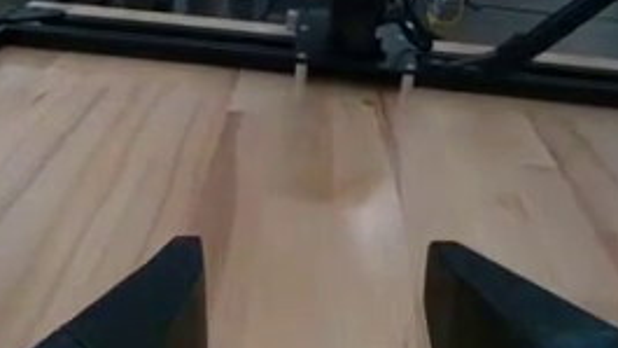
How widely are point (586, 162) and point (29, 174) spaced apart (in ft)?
1.48

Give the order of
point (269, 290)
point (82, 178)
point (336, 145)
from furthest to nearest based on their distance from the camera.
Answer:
1. point (336, 145)
2. point (82, 178)
3. point (269, 290)

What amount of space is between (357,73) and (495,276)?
69.0cm

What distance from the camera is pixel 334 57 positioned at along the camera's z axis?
772mm

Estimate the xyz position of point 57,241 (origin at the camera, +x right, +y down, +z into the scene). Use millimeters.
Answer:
(-153, 41, 451)

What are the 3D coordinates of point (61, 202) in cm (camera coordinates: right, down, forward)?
(-16.5, 1.9, 49.5)

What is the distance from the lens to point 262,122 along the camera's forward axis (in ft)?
2.15

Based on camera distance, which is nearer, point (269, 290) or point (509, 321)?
point (509, 321)

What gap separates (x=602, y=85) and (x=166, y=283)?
0.79 m

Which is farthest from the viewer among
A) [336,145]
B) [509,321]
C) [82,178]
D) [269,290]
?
[336,145]

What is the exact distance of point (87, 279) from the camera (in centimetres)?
42.0

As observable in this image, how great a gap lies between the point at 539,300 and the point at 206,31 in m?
0.76

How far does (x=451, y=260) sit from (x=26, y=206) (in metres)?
0.43

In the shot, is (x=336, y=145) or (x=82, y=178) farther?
(x=336, y=145)

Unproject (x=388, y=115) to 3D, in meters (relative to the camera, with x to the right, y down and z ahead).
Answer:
(0.072, -0.054, 0.699)

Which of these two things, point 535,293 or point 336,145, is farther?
point 336,145

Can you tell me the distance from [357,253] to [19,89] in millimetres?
364

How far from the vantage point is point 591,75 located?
2.710 feet

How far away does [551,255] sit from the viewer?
506 millimetres

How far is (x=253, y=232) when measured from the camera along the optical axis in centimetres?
48.9

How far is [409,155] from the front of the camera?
626mm

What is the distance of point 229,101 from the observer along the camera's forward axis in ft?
2.28

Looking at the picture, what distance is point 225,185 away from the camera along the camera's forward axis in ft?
1.78
